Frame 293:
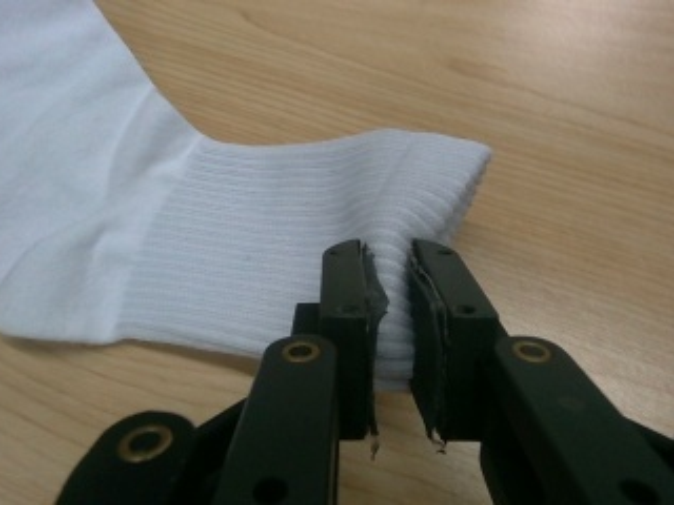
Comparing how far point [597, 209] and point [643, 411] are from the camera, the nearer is point [643, 411].
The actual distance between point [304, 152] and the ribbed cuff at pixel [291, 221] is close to 2.7 cm.
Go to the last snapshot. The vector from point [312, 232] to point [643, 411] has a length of 10.3 cm.
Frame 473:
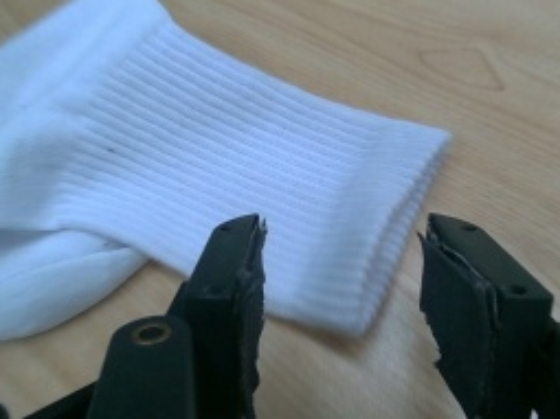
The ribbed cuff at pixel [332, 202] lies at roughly 14.2 cm from the camera.
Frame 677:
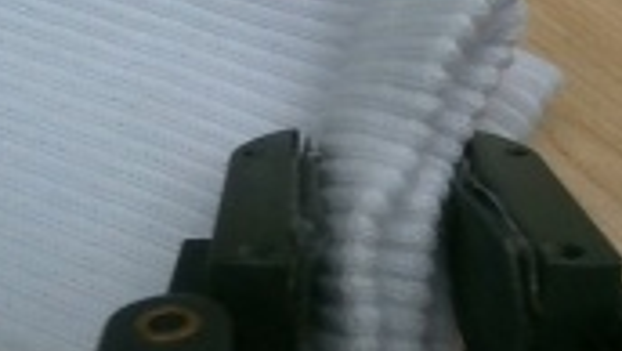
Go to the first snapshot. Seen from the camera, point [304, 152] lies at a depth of 15.1 cm.
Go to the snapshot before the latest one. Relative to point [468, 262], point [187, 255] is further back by 5.7 cm.
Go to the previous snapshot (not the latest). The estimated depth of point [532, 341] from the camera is 6.9 cm.
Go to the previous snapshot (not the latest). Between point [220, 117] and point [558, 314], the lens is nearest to point [558, 314].
